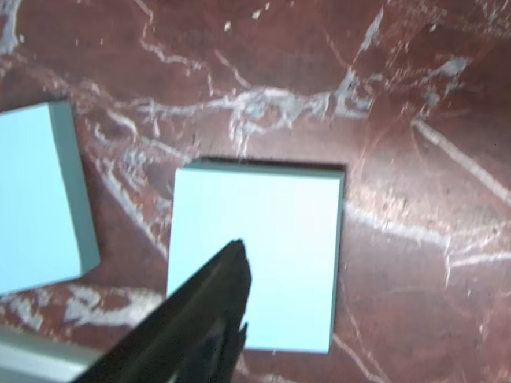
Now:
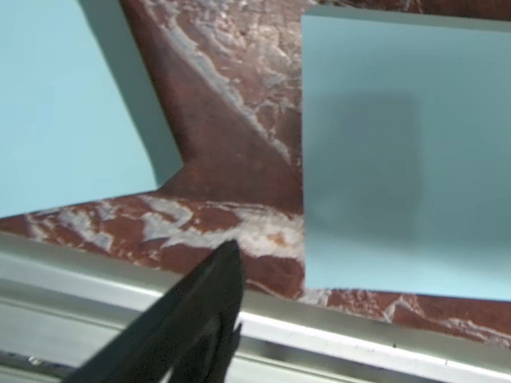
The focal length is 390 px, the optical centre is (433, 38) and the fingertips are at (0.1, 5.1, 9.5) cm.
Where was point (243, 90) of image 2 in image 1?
[144, 212]
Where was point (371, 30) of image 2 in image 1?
[218, 176]
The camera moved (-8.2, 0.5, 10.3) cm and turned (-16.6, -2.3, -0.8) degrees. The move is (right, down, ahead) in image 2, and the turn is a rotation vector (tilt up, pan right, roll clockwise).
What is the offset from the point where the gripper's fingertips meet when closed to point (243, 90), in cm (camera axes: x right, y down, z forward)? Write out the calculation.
Match in image 1: (144, 212)
Lens distortion: small, but non-square pixels can throw off triangulation
Depth: about 11.1 cm
Right of the camera = (x - centre x) * depth / focal length = (243 - 433) * 11.1 / 390 = -5.4 cm
Down from the camera = (y - centre y) * depth / focal length = (90 - 38) * 11.1 / 390 = 1.5 cm
From the fingertips = (right, down, depth) - fingertips = (-5.4, 1.5, 11.1) - (0.1, 5.1, 9.5) = (-5.5, -3.6, 1.6) cm
Between the fingers? no
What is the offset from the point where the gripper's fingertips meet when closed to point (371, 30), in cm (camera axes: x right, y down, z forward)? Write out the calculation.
Match in image 1: (218, 176)
Lens distortion: small
With the camera's turn undone = (218, 176) rotated by (16.6, 2.3, 0.8) degrees = (248, 54)
Disparity in x = 248 - 371 = -123 px
Pixels from centre = 248 - 433 = -185 px
Depth = (focal length * move right - pixels from centre * move ahead) / disparity = (390 * (-8.2) - (-185) * 10.3) / (-123) = (-3198 - (-1905.5)) / (-123) = -1292.5 / (-123) = 10.5 cm
Right of the camera = (x - centre x) * depth / focal length = (371 - 433) * 10.5 / 390 = -1.7 cm
Down from the camera = (y - centre y) * depth / focal length = (30 - 38) * 10.5 / 390 = -0.2 cm
From the fingertips = (right, down, depth) - fingertips = (-1.7, -0.2, 10.5) - (0.1, 5.1, 9.5) = (-1.8, -5.3, 1.0) cm
Between the fingers? no
